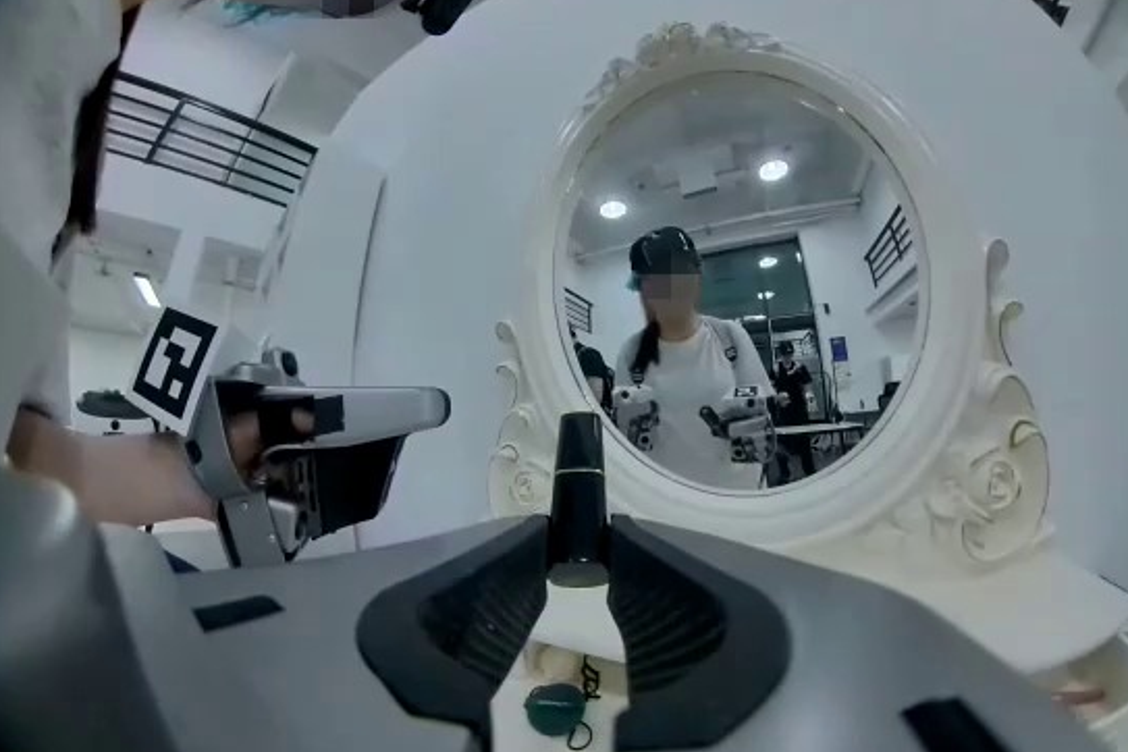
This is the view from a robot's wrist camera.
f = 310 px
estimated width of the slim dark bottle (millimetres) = 19
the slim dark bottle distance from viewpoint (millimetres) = 121
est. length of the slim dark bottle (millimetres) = 70
